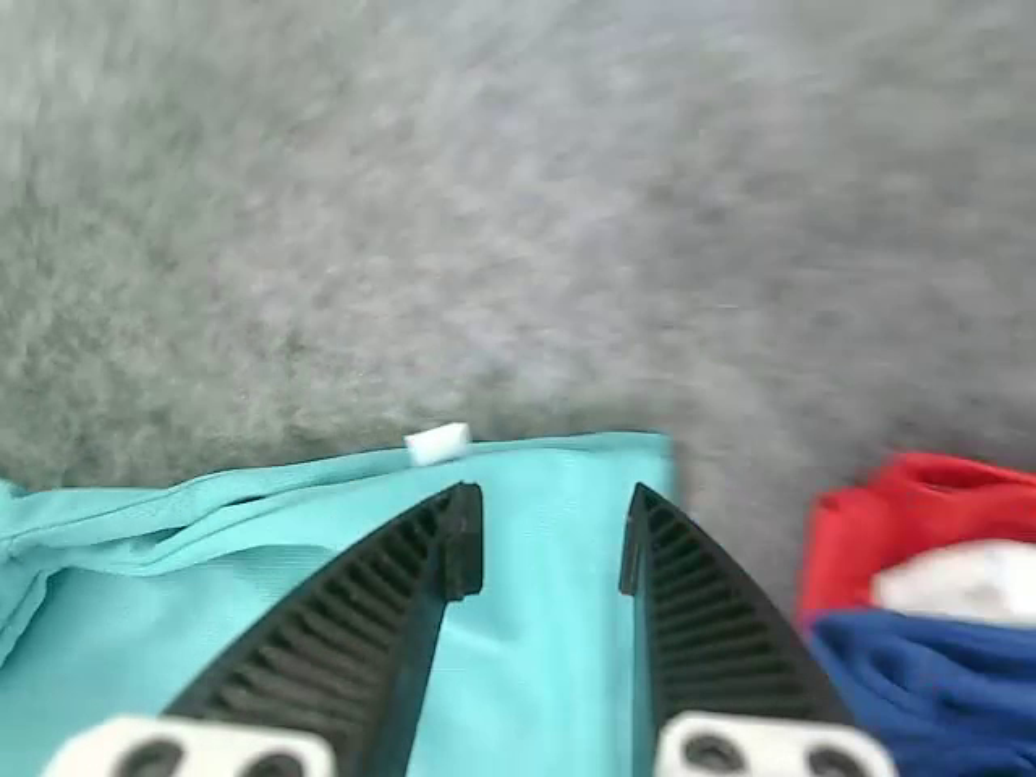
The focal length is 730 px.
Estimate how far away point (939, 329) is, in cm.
20.6
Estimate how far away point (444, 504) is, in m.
0.125
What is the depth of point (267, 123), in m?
0.187
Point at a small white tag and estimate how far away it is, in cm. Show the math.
Pixel: (436, 442)
Edges: (410, 453), (469, 435)
Apparent size = √((469 - 410)² + (453 - 435)²) = 62 px
True size ≈ 1.8 cm
Depth = focal length · true size / apparent size = 730 · 1.8 / 62 = 21.2 cm
